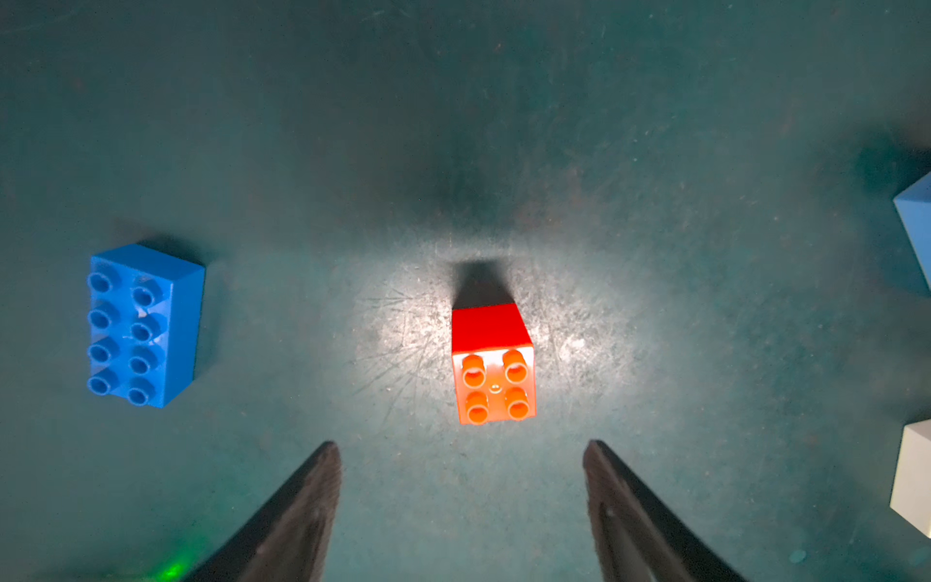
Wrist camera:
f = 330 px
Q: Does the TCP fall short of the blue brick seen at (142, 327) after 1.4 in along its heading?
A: Yes
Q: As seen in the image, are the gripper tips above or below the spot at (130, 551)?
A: Above
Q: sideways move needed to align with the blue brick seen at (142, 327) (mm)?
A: Left 138 mm
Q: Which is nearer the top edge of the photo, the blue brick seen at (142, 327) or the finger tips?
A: The blue brick seen at (142, 327)
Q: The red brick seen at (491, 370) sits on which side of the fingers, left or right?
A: Right
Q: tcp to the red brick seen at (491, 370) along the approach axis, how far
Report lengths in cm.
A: About 3.6 cm
